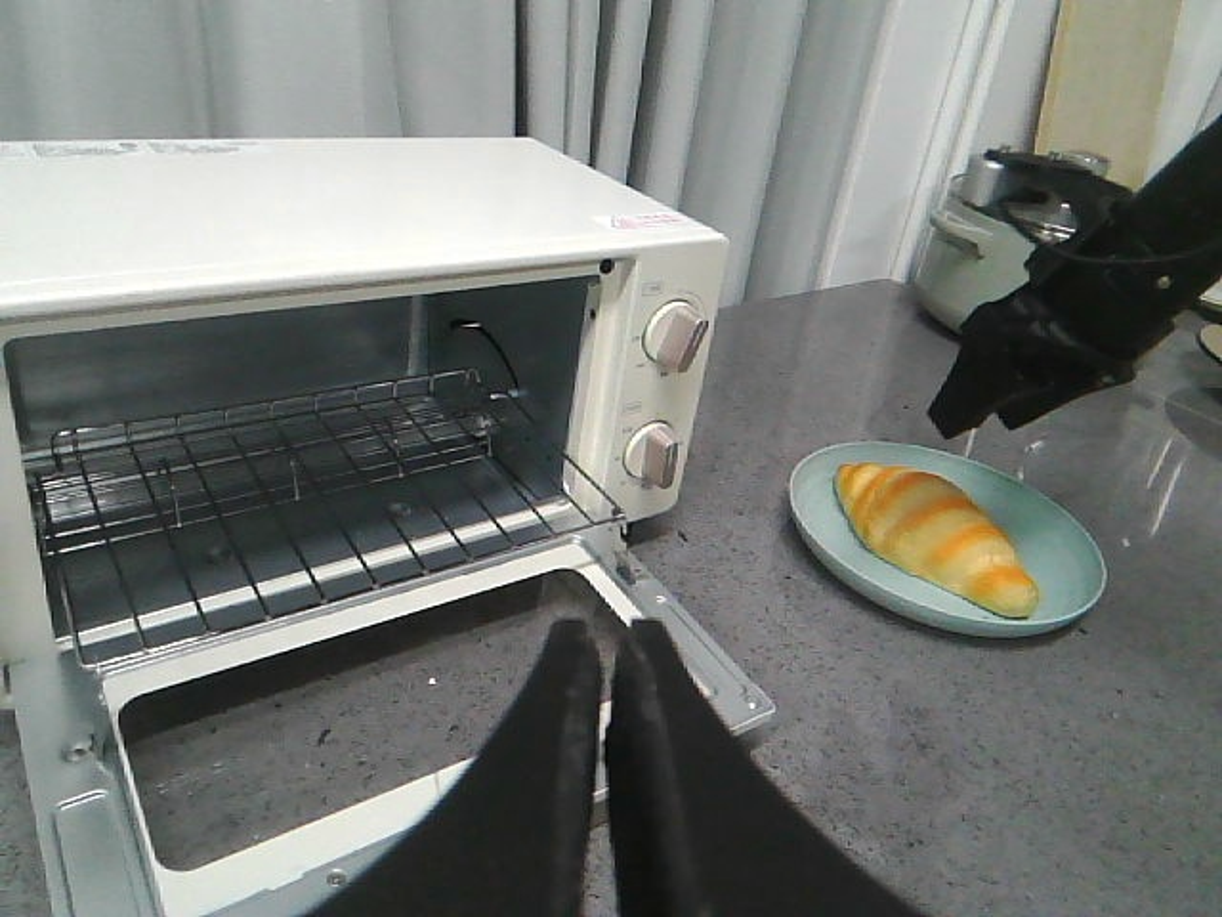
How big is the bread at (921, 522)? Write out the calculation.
True size ≈ 13.5 cm
Endpoints: (837, 481), (1030, 577)
Size in pixels = √((1030 − 837)² + (577 − 481)²) = 216 px
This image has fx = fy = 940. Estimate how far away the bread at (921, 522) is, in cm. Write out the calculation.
Distance from the camera = focal length × true size / size in pixels = 940 × 13.5 / 216 = 58.8 cm
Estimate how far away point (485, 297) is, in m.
0.580
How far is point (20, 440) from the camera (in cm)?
34.8
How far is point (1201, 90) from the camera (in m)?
1.200
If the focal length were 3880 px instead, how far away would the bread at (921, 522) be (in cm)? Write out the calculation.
Distance from the camera = focal length × true size / size in pixels = 3880 × 13.5 / 216 = 242.5 cm
